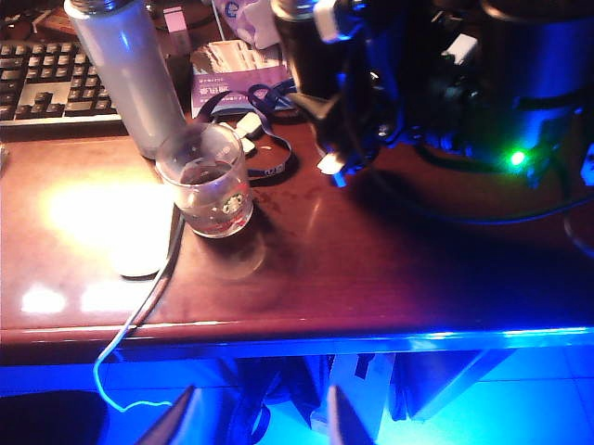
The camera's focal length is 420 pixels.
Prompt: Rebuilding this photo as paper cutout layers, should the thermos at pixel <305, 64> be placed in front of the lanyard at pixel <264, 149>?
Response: yes

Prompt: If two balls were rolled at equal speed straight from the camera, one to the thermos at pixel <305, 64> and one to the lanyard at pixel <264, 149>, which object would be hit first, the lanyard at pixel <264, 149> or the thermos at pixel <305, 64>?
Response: the thermos

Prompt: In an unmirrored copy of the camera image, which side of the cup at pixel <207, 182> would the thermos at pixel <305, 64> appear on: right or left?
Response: right

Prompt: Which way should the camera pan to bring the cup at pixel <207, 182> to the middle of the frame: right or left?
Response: left

